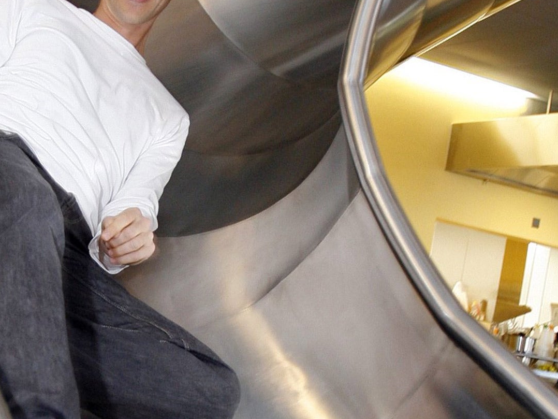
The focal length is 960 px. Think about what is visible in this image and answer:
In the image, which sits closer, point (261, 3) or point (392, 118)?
point (261, 3)

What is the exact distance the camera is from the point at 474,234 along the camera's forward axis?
7869 millimetres

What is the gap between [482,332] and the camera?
158 cm

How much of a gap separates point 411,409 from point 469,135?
5.76m

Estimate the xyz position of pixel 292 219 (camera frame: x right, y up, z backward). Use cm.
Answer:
(4, -3, -270)

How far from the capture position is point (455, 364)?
5.96 feet

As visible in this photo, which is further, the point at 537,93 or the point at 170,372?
the point at 537,93

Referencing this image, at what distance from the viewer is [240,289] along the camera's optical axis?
2584 millimetres

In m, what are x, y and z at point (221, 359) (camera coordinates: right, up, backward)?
(-0.13, -0.34, -2.20)

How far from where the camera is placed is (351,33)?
2.22 metres

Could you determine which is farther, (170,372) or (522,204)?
(522,204)

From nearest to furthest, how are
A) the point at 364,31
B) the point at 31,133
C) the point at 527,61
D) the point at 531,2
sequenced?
the point at 31,133 → the point at 364,31 → the point at 531,2 → the point at 527,61

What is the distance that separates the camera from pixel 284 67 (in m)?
3.03

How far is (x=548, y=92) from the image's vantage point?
25.2 ft

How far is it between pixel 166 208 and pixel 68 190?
107 cm

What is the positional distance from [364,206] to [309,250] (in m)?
0.30

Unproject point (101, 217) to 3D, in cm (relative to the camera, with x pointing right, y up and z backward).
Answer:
(-33, -2, -185)

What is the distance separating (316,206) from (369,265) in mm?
586

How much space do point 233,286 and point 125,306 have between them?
82 centimetres

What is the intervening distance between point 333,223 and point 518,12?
3.92 m

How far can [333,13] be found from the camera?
3.03 metres

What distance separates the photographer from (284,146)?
3.11m

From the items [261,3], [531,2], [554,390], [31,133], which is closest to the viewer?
[554,390]
